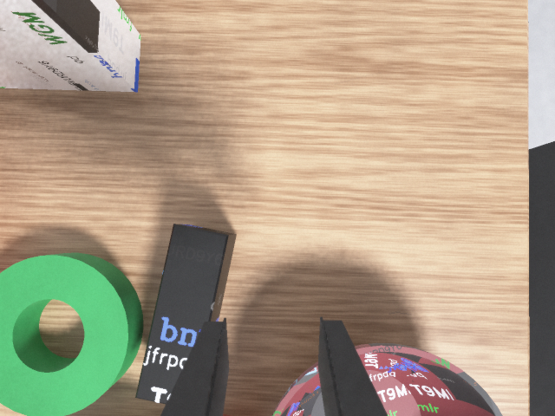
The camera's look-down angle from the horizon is 87°.
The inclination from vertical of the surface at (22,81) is 0°.
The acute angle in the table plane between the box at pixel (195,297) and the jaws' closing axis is 78°.
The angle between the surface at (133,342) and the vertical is 0°.
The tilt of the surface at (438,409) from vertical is 38°.
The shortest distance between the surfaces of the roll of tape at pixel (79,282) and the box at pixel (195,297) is 0.01 meters.
